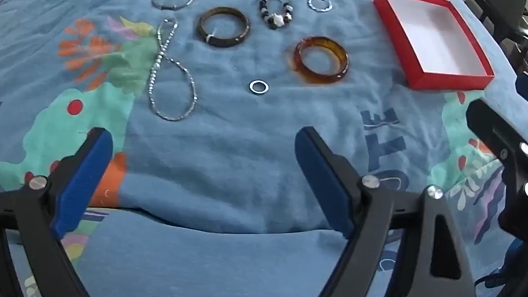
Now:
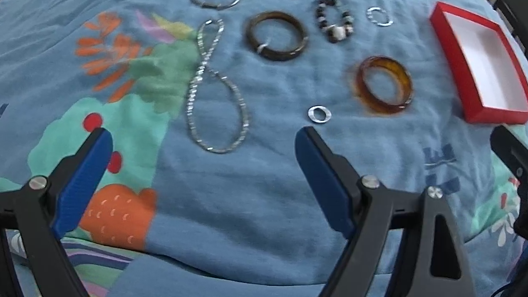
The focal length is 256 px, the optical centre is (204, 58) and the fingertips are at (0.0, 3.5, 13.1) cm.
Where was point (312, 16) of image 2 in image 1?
[256, 9]
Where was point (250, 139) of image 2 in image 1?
[199, 108]
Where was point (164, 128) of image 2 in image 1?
[131, 105]
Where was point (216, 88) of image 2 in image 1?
[172, 72]
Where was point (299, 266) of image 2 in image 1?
[250, 214]
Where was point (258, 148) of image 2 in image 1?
[205, 115]
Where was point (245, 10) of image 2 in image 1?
[197, 8]
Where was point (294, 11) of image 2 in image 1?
[240, 6]
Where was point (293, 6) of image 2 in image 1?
[240, 2]
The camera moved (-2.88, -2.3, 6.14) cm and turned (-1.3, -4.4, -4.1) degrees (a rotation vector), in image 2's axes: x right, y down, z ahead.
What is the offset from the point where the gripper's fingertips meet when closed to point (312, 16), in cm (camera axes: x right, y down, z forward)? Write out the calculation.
In image 1: (256, 9)
Lens distortion: too large to triangulate
Depth by eye ≈ 31.7 cm
Right of the camera ≈ 14.4 cm
Down from the camera ≈ -5.6 cm
From the fingertips = (right, down, depth) − fingertips = (14.4, -5.6, 31.7) − (0.0, 3.5, 13.1) = (14.4, -9.1, 18.6) cm
Between the fingers? no
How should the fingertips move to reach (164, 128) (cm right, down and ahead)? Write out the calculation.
In image 1: (131, 105)
Lens distortion: small
Corrected for the turn = (131, 105) rotated by (1.3, 4.4, 4.1) degrees = (149, 94)
Disparity in y = 94 − 128 = -34 px
Pixels from centre = 94 − 58 = 36 px
Depth = (focal length × move down − pixels from centre × move ahead) / disparity = (256 × (-2.3) − 36 × 6.14) / (-34) = (-588.8 − 221.04) / (-34) = -809.84 / (-34) = 23.8 cm
Right of the camera ≈ -3.8 cm
Down from the camera ≈ 6.7 cm
From the fingertips = (right, down, depth) − fingertips = (-3.8, 6.7, 23.8) − (0.0, 3.5, 13.1) = (-3.8, 3.2, 10.7) cm
Between the fingers? no
